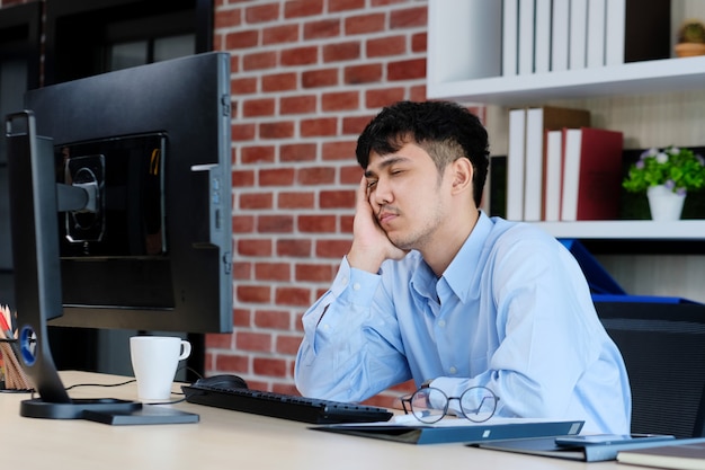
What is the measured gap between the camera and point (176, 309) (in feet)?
5.04

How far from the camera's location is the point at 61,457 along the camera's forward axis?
1.21 meters

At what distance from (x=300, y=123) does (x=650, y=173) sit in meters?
1.32

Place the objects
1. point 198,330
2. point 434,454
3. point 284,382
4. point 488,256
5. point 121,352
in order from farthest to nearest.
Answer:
1. point 121,352
2. point 284,382
3. point 488,256
4. point 198,330
5. point 434,454

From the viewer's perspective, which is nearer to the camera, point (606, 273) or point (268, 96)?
point (606, 273)

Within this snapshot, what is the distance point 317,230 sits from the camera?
3449mm

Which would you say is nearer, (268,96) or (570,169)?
(570,169)

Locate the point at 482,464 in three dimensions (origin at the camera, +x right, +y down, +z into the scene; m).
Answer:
(0.14, 0.24, 1.20)

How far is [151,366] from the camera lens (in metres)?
1.77

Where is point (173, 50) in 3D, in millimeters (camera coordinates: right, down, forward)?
(-641, -663, 4066)

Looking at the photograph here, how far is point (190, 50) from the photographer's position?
13.1ft

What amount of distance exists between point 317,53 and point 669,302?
69.4 inches

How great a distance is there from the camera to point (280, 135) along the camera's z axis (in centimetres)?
357

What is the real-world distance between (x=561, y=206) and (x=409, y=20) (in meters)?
0.91

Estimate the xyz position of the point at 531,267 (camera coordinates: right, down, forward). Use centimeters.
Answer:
(30, 5, 187)

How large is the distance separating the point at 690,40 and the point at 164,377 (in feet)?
4.61

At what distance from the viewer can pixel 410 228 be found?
2.15 meters

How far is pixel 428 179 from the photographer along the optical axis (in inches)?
85.4

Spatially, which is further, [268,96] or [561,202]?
[268,96]

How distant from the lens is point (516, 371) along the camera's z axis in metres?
1.75

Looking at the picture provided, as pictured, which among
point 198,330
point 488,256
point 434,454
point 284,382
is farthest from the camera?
point 284,382

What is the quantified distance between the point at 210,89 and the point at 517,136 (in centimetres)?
133

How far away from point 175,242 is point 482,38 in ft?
4.87
